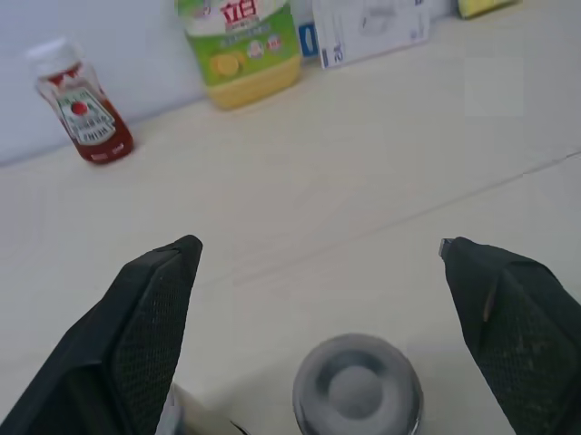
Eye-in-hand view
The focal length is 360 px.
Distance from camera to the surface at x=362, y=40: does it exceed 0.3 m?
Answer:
yes
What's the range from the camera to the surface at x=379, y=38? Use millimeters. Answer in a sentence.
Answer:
From the viewpoint of this photo, the surface at x=379, y=38 is 495 mm away.
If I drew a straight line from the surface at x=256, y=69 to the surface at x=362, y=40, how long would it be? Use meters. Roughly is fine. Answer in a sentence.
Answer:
The actual distance between the surface at x=256, y=69 and the surface at x=362, y=40 is close to 0.15 m.
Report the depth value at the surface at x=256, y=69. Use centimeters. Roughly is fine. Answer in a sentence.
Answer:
In camera coordinates, the surface at x=256, y=69 has a depth of 48 cm.
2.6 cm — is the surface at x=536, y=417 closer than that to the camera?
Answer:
no
